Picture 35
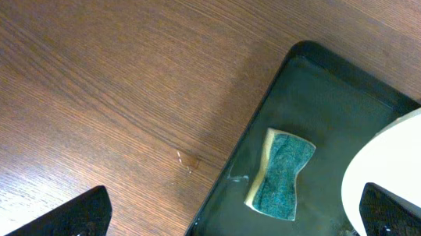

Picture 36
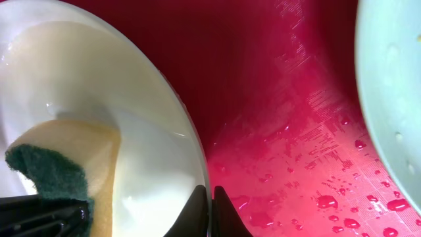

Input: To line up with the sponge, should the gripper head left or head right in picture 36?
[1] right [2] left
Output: 2
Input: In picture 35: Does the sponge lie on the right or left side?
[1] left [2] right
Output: 2
